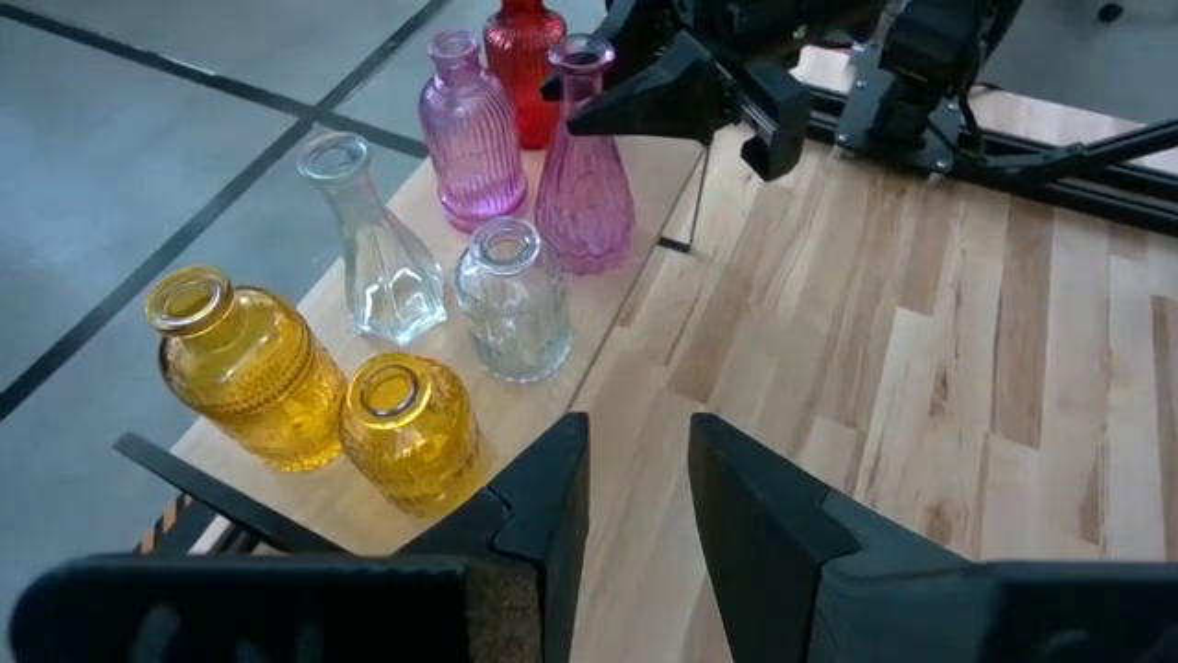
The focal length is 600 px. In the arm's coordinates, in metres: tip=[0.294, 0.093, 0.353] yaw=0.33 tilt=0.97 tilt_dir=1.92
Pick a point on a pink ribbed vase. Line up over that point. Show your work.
Pink ribbed vase: pixel (468, 113)
Spot straight below the gripper: below the image
Error right in the image ≈ -0.089 m
Error up in the image ≈ 0.270 m
Image right, in the arm's axes = (cos(yaw), sin(yaw)) = (cos(0.33), sin(0.33)) = (0.946, 0.324)
Image up, in the arm's axes = (-sin(yaw), cos(yaw)) = (-0.324, 0.946)
Move = error right * image right + error up * image up = -0.089 * (0.946, 0.324) + 0.270 * (-0.324, 0.946) = (-0.172, 0.227) m
New position = tip + move = (0.294, 0.093) + (-0.172, 0.227) = (0.122, 0.320) m
Distance to move = sqrt((-0.172)^2 + 0.227^2) = 0.285 m
Lined up before the move (within 0.02 m)? 0.285 >= 0.02, so no
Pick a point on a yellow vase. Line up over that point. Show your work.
Yellow vase: pixel (247, 367)
Spot straight below the gripper: below the image
Error right in the image ≈ -0.168 m
Error up in the image ≈ 0.093 m
Image right, in the arm's axes = (cos(yaw), sin(yaw)) = (cos(0.33), sin(0.33)) = (0.946, 0.324)
Image up, in the arm's axes = (-sin(yaw), cos(yaw)) = (-0.324, 0.946)
Move = error right * image right + error up * image up = -0.168 * (0.946, 0.324) + 0.093 * (-0.324, 0.946) = (-0.189, 0.034) m
New position = tip + move = (0.294, 0.093) + (-0.189, 0.034) = (0.105, 0.127) m
Distance to move = sqrt((-0.189)^2 + 0.034^2) = 0.192 m
Lined up before the move (within 0.02 m)? 0.192 >= 0.02, so no
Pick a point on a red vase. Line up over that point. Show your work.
Red vase: pixel (525, 28)
Spot straight below the gripper: below the image
Error right in the image ≈ -0.060 m
Error up in the image ≈ 0.359 m
Image right, in the arm's axes = (cos(yaw), sin(yaw)) = (cos(0.33), sin(0.33)) = (0.946, 0.324)
Image up, in the arm's axes = (-sin(yaw), cos(yaw)) = (-0.324, 0.946)
Move = error right * image right + error up * image up = -0.060 * (0.946, 0.324) + 0.359 * (-0.324, 0.946) = (-0.173, 0.320) m
New position = tip + move = (0.294, 0.093) + (-0.173, 0.320) = (0.121, 0.413) m
Distance to move = sqrt((-0.173)^2 + 0.320^2) = 0.364 m
Lined up before the move (within 0.02 m)? 0.364 >= 0.02, so no
